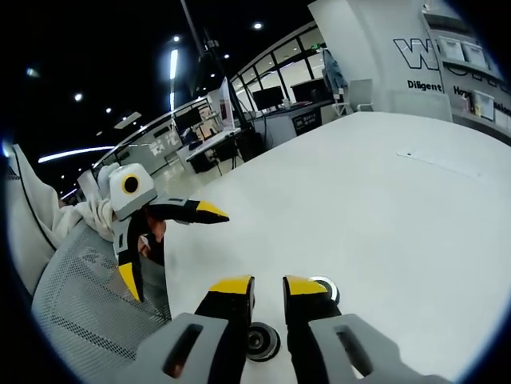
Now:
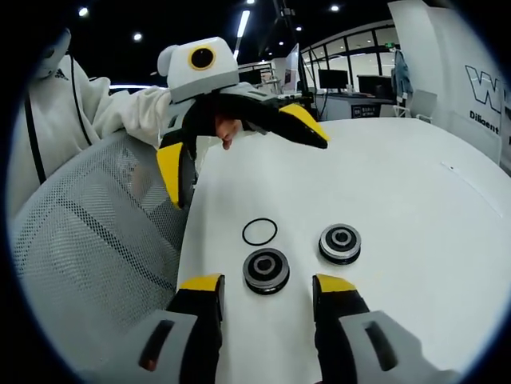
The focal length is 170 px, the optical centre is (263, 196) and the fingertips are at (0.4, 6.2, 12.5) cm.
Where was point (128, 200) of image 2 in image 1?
[107, 297]
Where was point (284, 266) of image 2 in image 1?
[272, 337]
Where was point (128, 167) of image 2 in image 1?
[98, 261]
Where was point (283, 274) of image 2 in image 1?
[273, 343]
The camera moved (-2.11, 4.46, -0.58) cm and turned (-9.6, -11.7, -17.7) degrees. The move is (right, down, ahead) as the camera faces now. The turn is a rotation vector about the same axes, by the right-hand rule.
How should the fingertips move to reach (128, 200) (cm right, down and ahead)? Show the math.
Match in image 1: (107, 297)
Lens distortion: too large to triangulate
Estimated depth ≈ 18.5 cm
Right of the camera ≈ -19.4 cm
Down from the camera ≈ 0.5 cm
From the fingertips = (right, down, depth) − fingertips = (-19.4, 0.5, 18.5) − (0.4, 6.2, 12.5) = (-19.8, -5.7, 6.0) cm
Between the fingers? no
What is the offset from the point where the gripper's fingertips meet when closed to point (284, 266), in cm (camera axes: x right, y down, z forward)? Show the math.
Match in image 1: (272, 337)
Lens distortion: too large to triangulate
Estimated depth ≈ 13.8 cm
Right of the camera ≈ 1.8 cm
Down from the camera ≈ 6.1 cm
From the fingertips = (right, down, depth) − fingertips = (1.8, 6.1, 13.8) − (0.4, 6.2, 12.5) = (1.4, -0.1, 1.3) cm
Between the fingers? maybe
